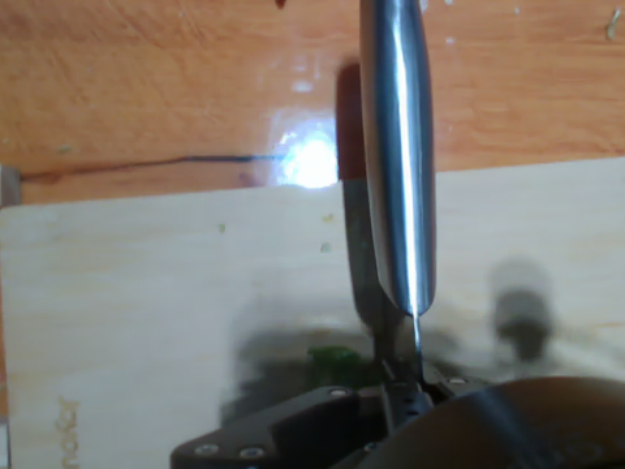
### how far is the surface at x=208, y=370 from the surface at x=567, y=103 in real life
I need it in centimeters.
21.2

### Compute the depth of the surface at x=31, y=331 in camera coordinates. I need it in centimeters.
26.3

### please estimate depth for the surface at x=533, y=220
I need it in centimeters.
26.9

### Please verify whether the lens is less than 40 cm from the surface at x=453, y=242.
yes

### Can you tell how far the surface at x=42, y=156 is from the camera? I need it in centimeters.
28.1

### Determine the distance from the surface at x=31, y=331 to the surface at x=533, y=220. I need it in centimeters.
23.1

